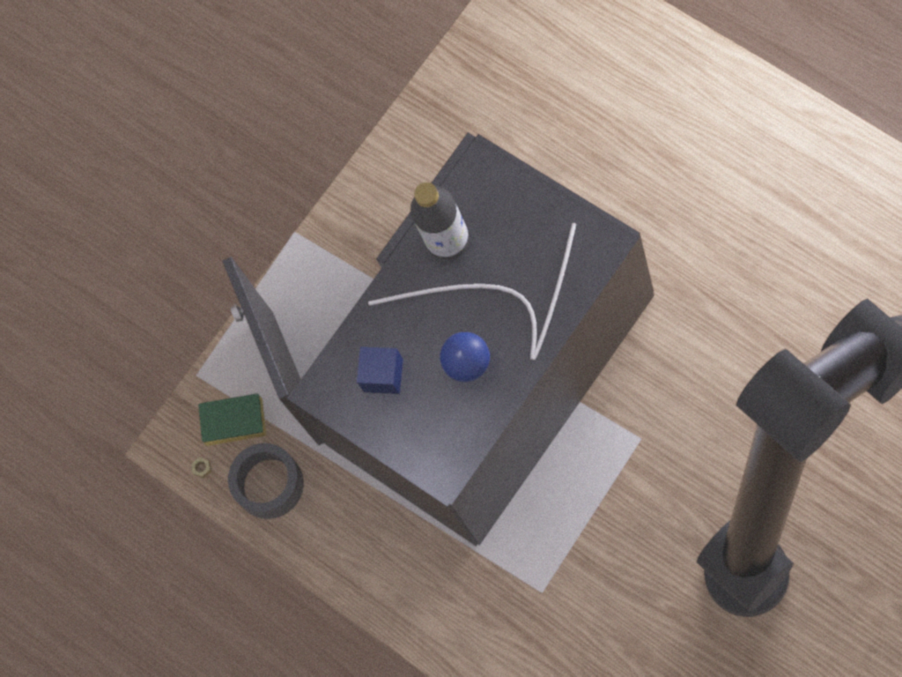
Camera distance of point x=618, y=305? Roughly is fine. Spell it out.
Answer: three hundred twenty-six centimetres
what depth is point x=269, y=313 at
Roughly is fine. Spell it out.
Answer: three hundred forty-two centimetres
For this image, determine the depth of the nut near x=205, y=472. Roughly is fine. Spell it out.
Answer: three hundred forty-two centimetres
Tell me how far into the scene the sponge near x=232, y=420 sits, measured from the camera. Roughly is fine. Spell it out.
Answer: three hundred forty-two centimetres
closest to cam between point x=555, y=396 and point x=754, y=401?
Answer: point x=754, y=401
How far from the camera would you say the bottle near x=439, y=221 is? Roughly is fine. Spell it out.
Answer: three hundred six centimetres
